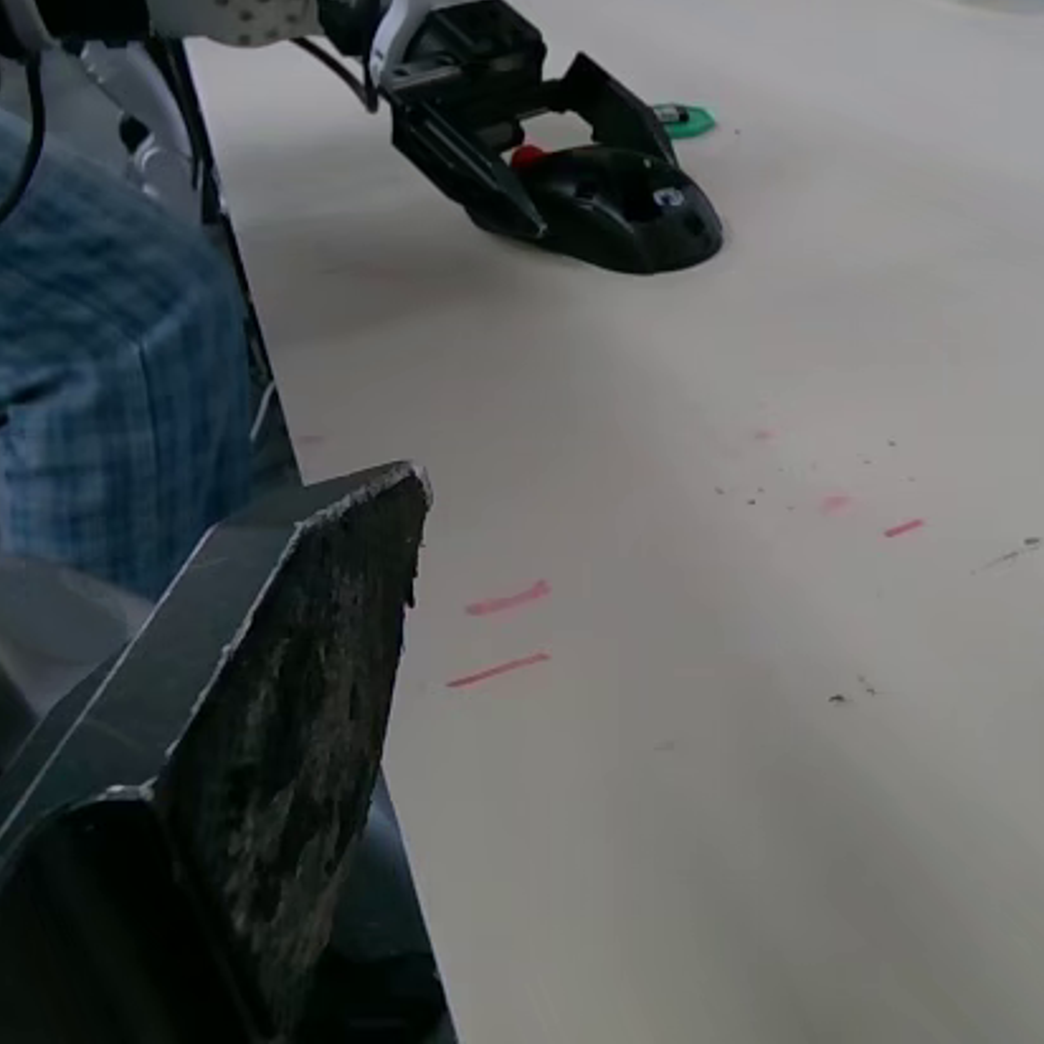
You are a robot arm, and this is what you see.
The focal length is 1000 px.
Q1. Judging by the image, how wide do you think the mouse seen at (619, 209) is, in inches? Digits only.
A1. 2.7

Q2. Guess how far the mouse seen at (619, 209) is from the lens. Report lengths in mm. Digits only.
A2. 388

